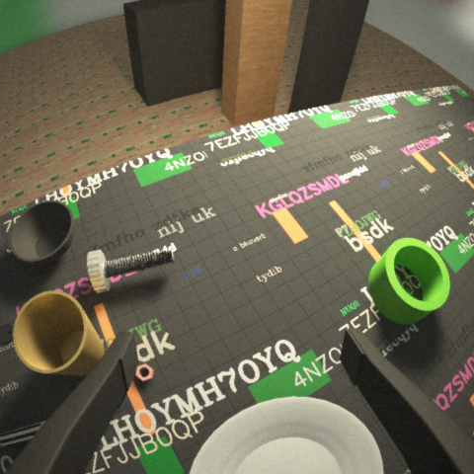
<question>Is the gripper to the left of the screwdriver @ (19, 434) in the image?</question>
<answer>No</answer>
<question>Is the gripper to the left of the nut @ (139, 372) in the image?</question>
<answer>No</answer>
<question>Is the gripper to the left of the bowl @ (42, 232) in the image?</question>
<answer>No</answer>
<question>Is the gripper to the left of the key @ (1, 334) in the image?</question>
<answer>No</answer>
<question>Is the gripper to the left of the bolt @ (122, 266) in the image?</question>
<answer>No</answer>
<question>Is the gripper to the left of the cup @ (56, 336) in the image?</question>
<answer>No</answer>
